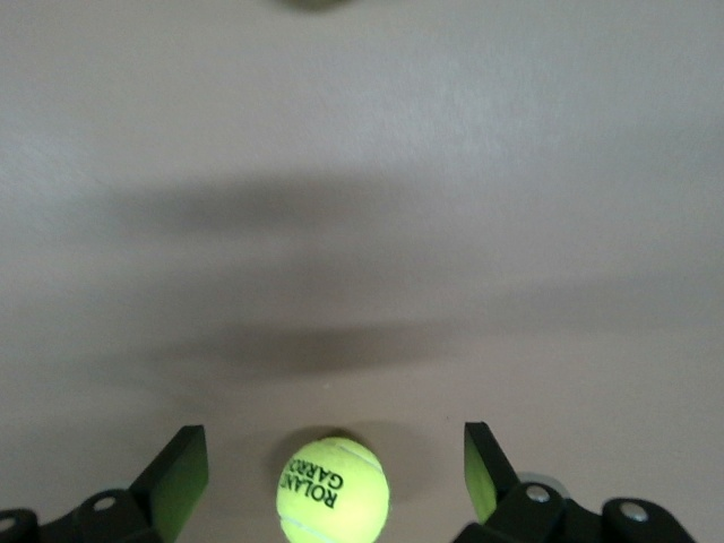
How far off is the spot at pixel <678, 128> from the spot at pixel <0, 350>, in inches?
16.9 in.

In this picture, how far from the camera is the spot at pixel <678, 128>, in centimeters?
24.3 cm.

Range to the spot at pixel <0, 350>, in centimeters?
27.7 cm.

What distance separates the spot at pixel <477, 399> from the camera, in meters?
0.288 m.

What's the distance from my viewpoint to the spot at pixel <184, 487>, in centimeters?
13.1 cm.

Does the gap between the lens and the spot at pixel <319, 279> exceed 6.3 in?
Yes.

